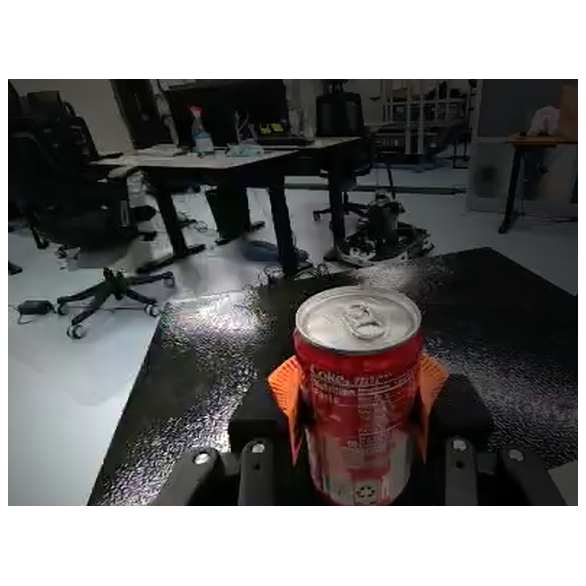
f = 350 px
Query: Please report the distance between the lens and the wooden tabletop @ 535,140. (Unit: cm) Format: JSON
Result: {"answer_cm": 224}
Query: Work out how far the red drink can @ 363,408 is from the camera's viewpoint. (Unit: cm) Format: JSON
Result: {"answer_cm": 14}
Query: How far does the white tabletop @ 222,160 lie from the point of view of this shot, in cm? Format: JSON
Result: {"answer_cm": 172}
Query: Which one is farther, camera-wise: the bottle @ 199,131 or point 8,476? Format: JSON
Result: {"answer": "bottle @ 199,131"}
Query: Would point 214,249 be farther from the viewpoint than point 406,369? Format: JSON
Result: {"answer": true}
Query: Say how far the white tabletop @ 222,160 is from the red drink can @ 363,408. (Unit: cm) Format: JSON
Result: {"answer_cm": 174}
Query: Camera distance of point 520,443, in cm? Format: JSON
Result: {"answer_cm": 21}
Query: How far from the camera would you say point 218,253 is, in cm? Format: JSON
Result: {"answer_cm": 296}
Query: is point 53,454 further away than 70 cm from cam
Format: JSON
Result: {"answer": true}
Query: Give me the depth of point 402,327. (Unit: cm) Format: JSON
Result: {"answer_cm": 14}
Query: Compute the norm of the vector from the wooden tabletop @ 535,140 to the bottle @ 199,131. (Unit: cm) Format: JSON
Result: {"answer_cm": 225}
